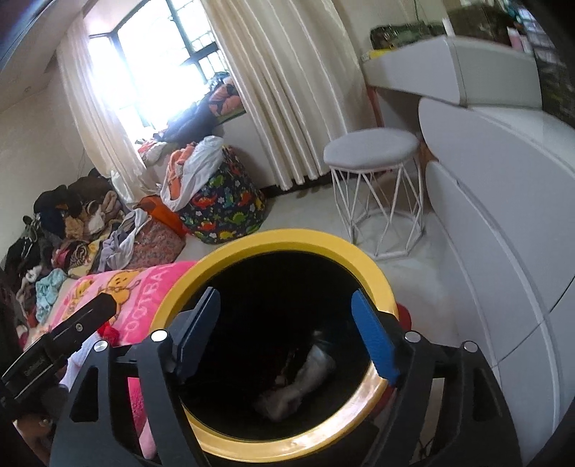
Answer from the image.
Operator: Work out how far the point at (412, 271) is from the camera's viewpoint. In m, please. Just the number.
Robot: 0.739
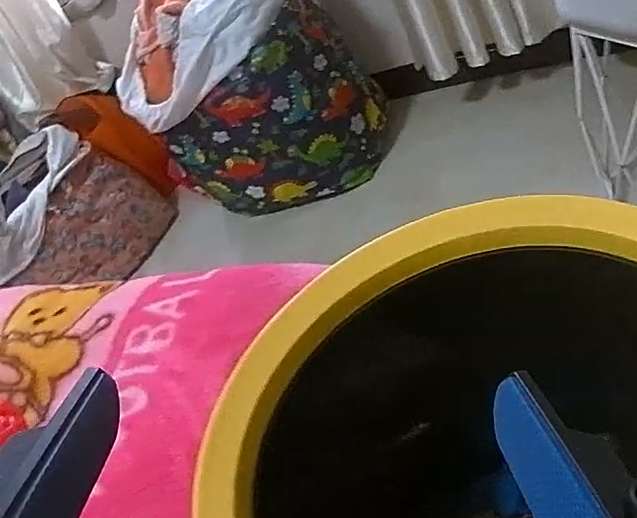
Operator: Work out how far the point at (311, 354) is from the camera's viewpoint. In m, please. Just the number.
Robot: 0.290
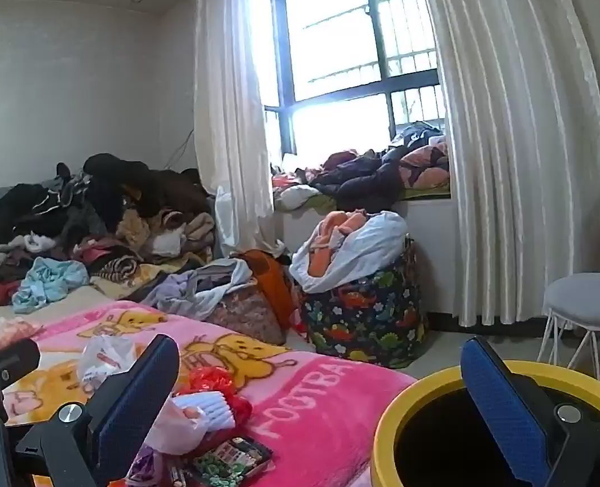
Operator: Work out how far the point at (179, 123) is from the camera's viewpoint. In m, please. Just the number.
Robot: 2.545
